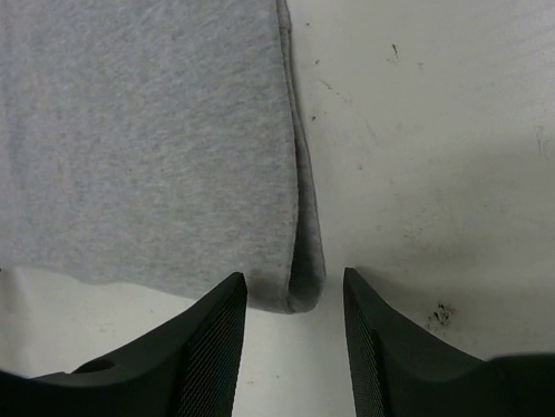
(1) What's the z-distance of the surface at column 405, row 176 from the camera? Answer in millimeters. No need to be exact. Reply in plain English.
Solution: 129 mm, roughly.
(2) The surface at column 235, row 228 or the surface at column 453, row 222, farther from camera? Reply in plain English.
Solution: The surface at column 235, row 228 is further away.
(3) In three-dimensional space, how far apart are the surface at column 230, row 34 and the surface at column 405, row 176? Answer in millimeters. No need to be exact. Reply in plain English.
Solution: About 87 mm.
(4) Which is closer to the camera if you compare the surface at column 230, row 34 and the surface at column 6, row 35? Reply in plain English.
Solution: The surface at column 230, row 34, it seems.
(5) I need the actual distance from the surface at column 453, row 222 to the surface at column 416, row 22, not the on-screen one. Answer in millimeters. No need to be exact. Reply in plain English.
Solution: The distance is about 56 mm.
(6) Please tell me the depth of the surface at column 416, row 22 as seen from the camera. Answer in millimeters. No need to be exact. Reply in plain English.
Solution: It's about 118 mm away.
